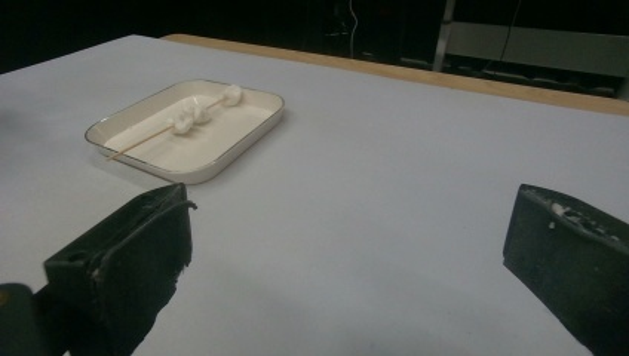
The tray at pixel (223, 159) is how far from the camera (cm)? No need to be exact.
26cm
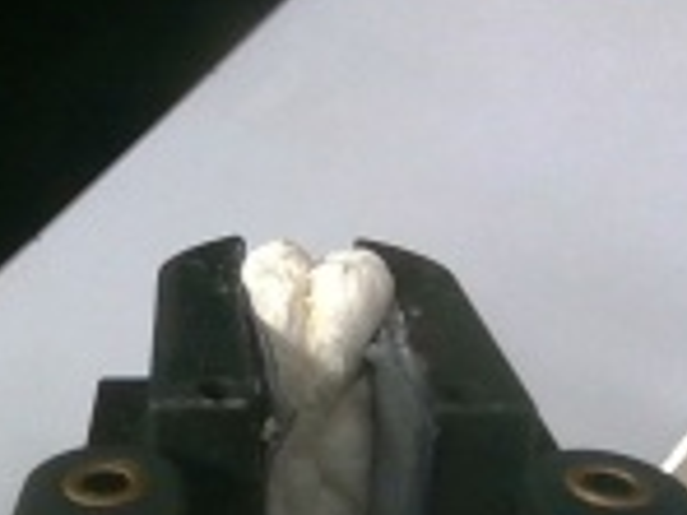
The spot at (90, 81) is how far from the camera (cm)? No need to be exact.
76cm
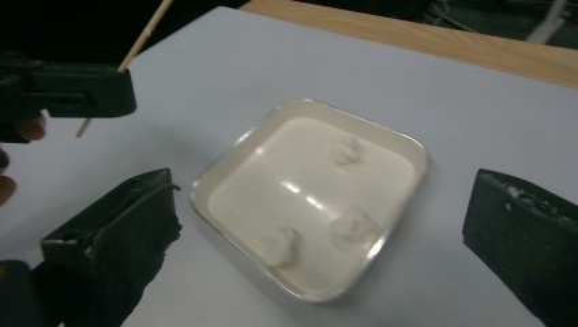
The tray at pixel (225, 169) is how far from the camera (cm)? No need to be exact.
26cm
